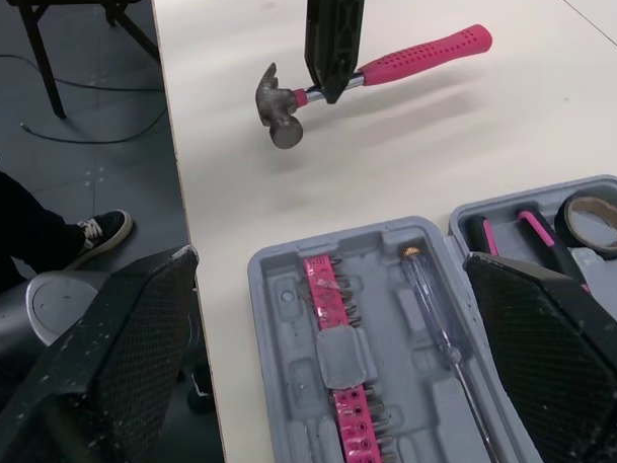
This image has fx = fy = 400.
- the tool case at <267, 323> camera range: 23.0 cm
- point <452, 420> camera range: 19.5 cm
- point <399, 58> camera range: 28.7 cm
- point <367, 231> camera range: 24.9 cm
